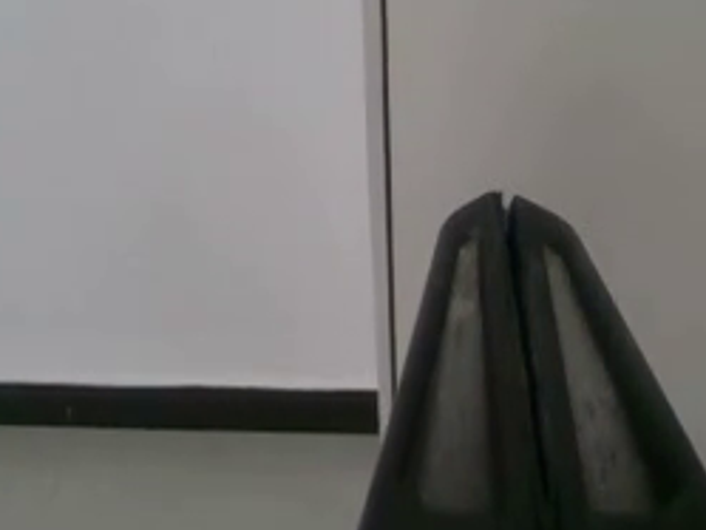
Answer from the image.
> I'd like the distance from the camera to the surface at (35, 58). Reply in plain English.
Close to 80.7 cm.
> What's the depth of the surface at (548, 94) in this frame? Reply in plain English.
About 47.0 cm.
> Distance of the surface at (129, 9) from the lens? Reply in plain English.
I'd estimate 77.2 cm.
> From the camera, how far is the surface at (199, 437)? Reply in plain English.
Roughly 110.0 cm from the viewpoint.
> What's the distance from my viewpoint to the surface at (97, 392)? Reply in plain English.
Around 107.6 cm.
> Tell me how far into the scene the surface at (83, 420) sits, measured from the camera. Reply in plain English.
It's roughly 110.5 cm from the lens.
